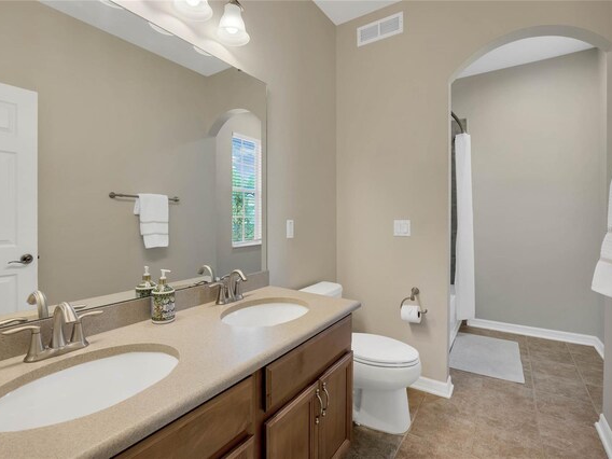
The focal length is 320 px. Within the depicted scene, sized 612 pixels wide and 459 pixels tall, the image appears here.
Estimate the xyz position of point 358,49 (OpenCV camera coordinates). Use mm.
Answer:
(412, -1432, 2532)

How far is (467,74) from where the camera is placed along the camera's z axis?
358cm

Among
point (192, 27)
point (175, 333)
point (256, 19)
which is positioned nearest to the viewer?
point (175, 333)

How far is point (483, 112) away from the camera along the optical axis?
3.54m

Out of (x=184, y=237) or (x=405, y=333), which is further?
(x=405, y=333)

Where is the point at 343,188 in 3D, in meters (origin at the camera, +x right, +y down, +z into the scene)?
(0.31, -0.34, 2.65)

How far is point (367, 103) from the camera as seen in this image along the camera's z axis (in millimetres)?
2495

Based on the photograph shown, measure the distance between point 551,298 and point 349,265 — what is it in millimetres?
2244

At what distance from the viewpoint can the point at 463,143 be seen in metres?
2.68

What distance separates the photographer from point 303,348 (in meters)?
1.13

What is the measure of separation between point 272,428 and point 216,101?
1420mm

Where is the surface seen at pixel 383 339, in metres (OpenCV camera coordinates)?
(0.49, 0.71, 2.05)

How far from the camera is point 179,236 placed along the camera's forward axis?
55.9 inches

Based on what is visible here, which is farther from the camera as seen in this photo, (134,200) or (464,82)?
(464,82)

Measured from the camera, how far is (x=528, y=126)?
3.32m

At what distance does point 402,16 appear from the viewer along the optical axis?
7.65 feet

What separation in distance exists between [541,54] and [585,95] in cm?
56

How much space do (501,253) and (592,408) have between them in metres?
1.69

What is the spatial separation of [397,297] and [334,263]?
1.83ft

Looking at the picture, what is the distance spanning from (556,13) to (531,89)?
1.65 m

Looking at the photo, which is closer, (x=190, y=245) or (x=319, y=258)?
(x=190, y=245)

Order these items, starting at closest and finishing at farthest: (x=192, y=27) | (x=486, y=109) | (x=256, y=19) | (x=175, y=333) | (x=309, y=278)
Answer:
(x=175, y=333), (x=192, y=27), (x=256, y=19), (x=309, y=278), (x=486, y=109)

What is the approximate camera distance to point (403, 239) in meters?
2.37
